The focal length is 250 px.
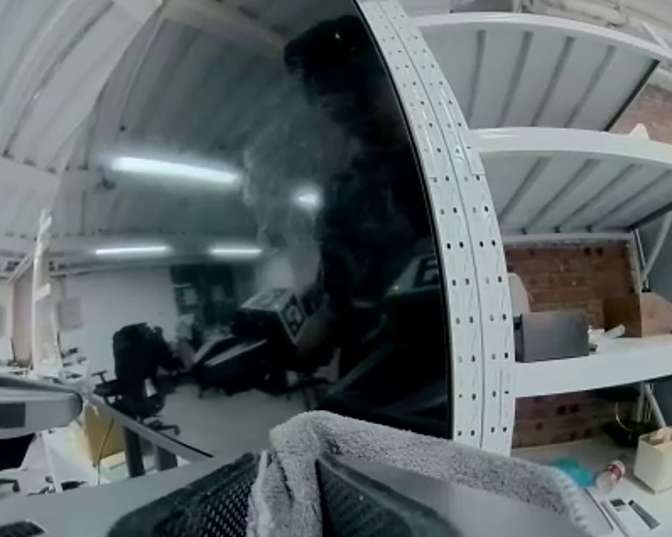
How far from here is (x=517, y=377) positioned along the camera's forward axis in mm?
365

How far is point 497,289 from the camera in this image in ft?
1.319

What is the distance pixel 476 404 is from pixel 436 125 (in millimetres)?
508

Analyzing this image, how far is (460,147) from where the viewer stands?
0.468 meters

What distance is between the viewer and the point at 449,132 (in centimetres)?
47.8

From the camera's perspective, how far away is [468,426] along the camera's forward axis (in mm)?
359

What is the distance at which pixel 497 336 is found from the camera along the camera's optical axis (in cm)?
38.5

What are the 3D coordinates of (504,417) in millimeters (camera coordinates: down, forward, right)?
(230, 352, 294)

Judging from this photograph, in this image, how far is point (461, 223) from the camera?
0.435m

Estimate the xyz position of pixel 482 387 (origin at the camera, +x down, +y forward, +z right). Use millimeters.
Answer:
(181, 370, 247)

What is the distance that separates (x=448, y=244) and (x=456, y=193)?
96mm

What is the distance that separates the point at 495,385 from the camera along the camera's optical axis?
0.367m

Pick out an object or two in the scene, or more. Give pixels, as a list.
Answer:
- grey cloth [417, 460]

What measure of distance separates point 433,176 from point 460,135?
0.113 m
